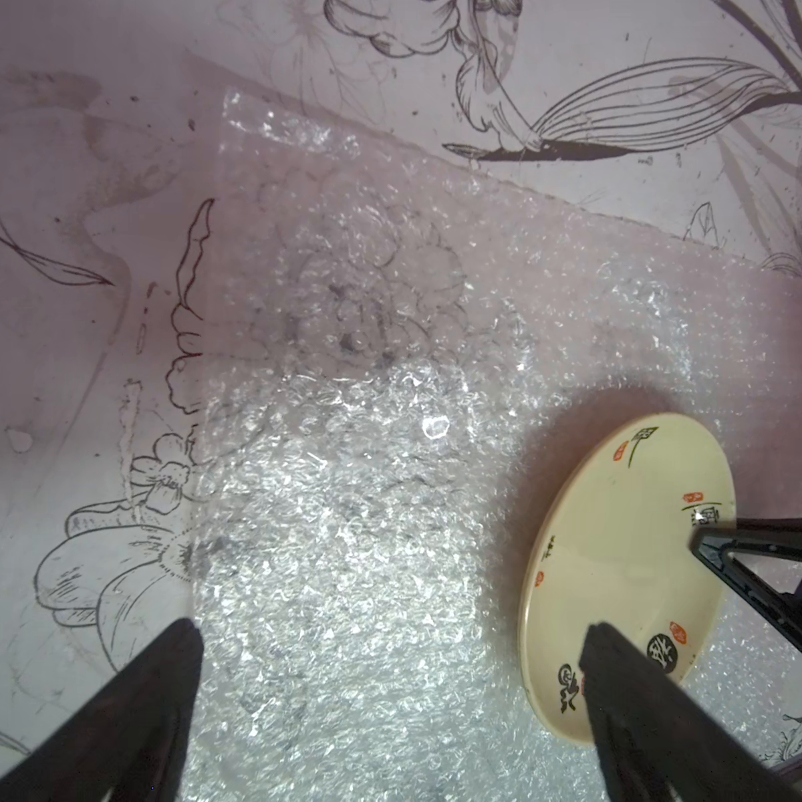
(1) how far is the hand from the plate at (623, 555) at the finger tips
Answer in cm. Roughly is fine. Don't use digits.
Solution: eighteen centimetres
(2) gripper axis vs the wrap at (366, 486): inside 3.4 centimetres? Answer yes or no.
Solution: yes
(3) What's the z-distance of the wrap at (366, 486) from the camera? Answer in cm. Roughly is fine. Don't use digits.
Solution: seventeen centimetres
